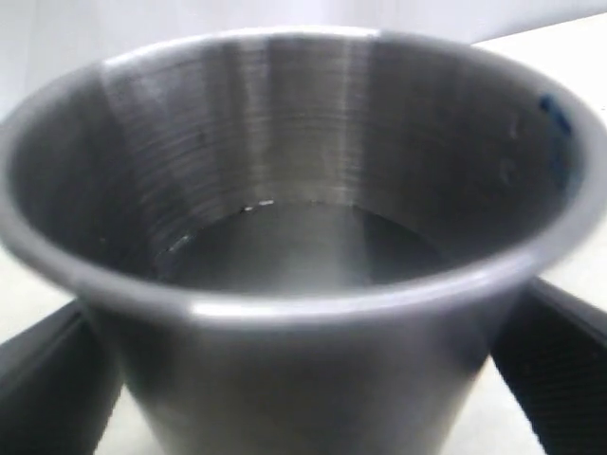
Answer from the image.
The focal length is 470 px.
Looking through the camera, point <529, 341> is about 0.085 metres away.
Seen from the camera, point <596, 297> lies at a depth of 0.195 metres.
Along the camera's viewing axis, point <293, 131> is 0.148 metres out.
